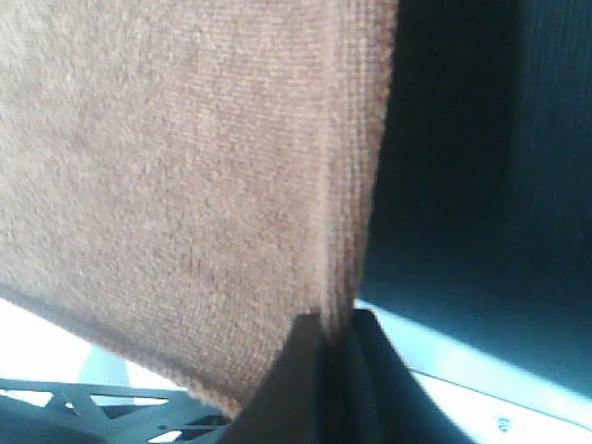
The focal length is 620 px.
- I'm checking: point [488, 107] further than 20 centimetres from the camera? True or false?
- false
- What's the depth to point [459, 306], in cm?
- 14.9 centimetres
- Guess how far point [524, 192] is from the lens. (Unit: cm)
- 13.0 centimetres
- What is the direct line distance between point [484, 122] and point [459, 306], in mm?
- 46 millimetres
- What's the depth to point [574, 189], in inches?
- 4.8 inches
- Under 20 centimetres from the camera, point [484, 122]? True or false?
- true
